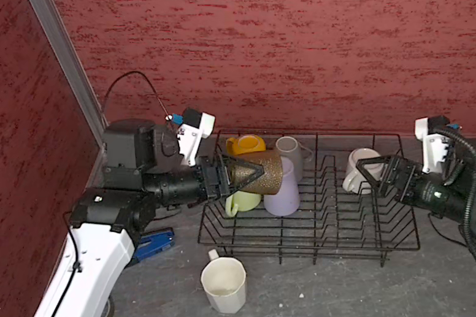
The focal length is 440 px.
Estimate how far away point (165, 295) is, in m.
0.95
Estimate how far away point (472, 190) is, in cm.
57.4
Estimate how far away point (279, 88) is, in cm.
114.1
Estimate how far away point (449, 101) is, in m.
1.18
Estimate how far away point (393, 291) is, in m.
0.95
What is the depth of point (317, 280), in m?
0.97
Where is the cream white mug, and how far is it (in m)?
(223, 279), 0.902 m
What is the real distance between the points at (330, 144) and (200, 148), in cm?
61.2
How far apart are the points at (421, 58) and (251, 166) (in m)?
0.60
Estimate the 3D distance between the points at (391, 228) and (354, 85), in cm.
37.7
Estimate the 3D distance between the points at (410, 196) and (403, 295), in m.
0.35
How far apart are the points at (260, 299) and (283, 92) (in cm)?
52.6
